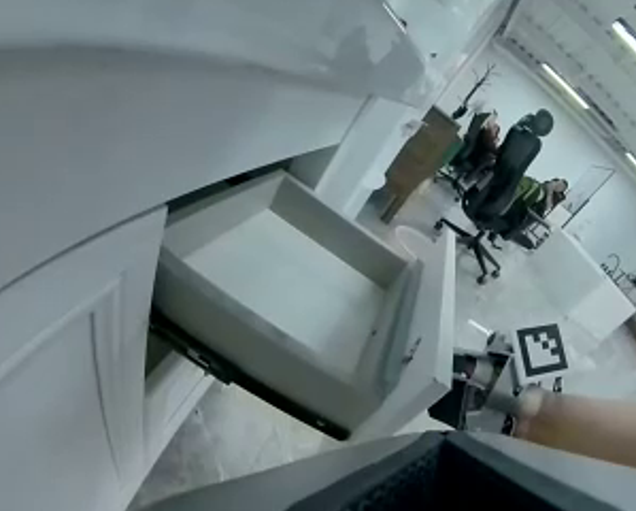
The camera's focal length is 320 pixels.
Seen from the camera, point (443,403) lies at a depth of 13.0 inches.
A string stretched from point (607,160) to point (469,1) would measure 226.1 inches.
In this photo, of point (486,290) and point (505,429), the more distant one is point (486,290).
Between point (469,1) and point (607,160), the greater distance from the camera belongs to point (607,160).
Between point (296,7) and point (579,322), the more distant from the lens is point (579,322).
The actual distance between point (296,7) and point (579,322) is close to 162.9 inches.
